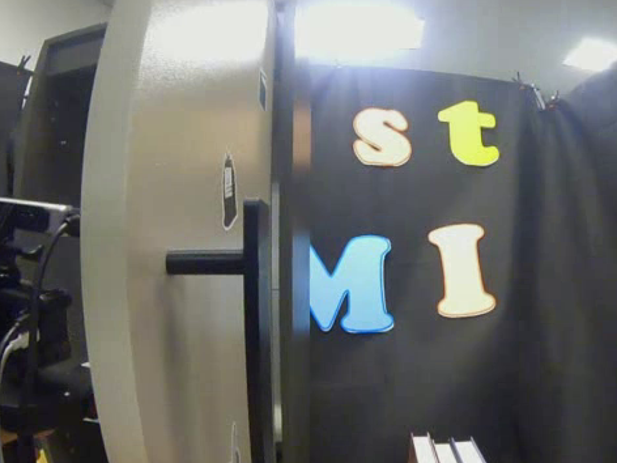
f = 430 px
**Question:** What's the z-distance of the door at (162,287) from the camera (millimetres)?
**Answer:** approximately 147 millimetres

**Question:** What's the z-distance of the spot at pixel (327,225) from the camera (millimetres)?
**Answer:** approximately 1126 millimetres

**Question:** What's the z-distance of the spot at pixel (400,213) from the camera (millimetres)?
**Answer:** approximately 1148 millimetres

**Question:** What's the z-distance of the spot at pixel (438,122) from the camera (millimetres)?
**Answer:** approximately 1332 millimetres

